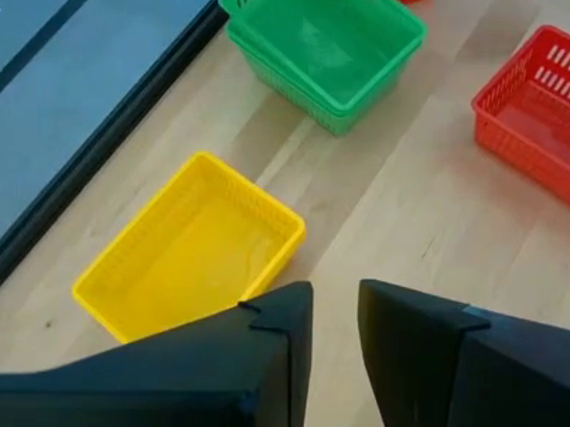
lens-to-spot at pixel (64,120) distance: 1386 mm.
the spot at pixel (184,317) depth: 375 mm.
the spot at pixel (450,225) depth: 404 mm.
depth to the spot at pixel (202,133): 464 mm.
